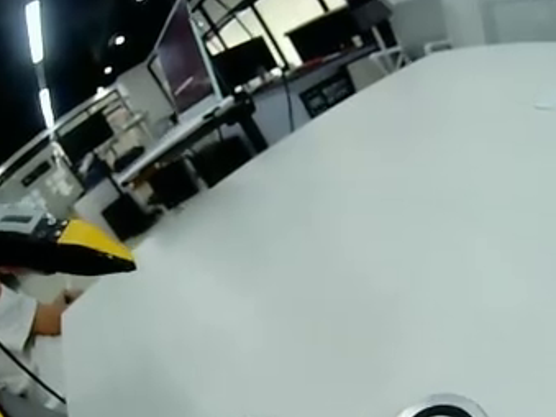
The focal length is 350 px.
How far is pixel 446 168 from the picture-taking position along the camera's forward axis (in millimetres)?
297

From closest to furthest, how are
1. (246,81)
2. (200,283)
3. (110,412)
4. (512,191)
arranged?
1. (110,412)
2. (512,191)
3. (200,283)
4. (246,81)

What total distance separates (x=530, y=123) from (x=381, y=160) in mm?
184

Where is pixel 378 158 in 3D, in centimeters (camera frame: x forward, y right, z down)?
(38.2, 11.3, -5.9)

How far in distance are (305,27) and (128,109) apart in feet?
8.35

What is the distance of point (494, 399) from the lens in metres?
0.11

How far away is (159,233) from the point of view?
520 mm

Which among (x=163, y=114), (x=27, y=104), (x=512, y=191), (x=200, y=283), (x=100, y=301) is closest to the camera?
(x=512, y=191)

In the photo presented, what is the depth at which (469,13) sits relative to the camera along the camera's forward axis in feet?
5.53

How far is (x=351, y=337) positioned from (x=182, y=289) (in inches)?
7.67

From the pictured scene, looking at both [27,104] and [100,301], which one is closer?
[100,301]

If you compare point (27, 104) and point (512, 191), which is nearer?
point (512, 191)

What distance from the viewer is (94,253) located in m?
0.16

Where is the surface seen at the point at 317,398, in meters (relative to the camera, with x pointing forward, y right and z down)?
(0.155, 0.021, 0.094)

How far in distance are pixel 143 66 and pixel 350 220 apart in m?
4.98

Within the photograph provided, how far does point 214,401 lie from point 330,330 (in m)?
0.08

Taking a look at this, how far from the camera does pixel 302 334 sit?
0.20 meters

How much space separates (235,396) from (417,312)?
0.12m

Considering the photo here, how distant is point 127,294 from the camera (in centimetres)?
37.7

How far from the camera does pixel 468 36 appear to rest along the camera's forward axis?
177.7 centimetres

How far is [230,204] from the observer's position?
469 millimetres

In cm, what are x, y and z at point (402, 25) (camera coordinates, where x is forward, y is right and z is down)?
(206.2, 85.6, -129.6)
